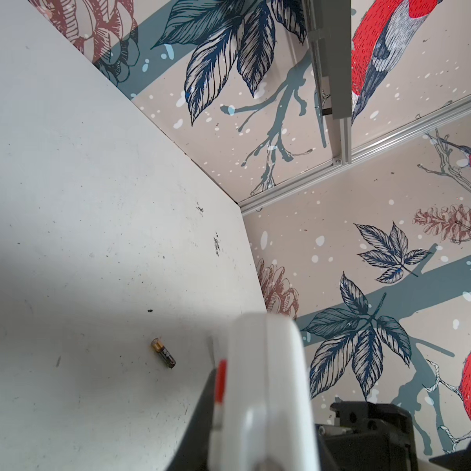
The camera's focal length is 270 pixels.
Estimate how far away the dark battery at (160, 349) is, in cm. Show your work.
True size ~ 4.3 cm
Edge pixels: (153, 340), (174, 365)
Size in pixels = sqrt((174 - 153)**2 + (365 - 340)**2) = 33 px
Distance from the camera = focal length * true size / size in pixels = 270 * 4.3 / 33 = 35.2 cm
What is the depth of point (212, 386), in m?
0.082
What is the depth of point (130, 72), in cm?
50.1
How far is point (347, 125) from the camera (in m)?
0.734
